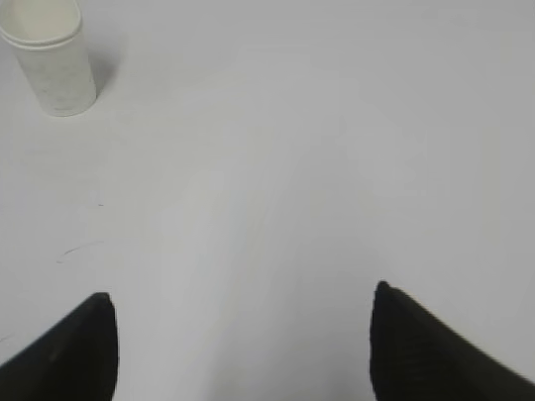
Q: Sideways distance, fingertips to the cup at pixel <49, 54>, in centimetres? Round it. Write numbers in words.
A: Fifteen centimetres to the left
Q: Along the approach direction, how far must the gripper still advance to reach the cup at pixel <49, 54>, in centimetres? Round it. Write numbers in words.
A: Thirty-one centimetres
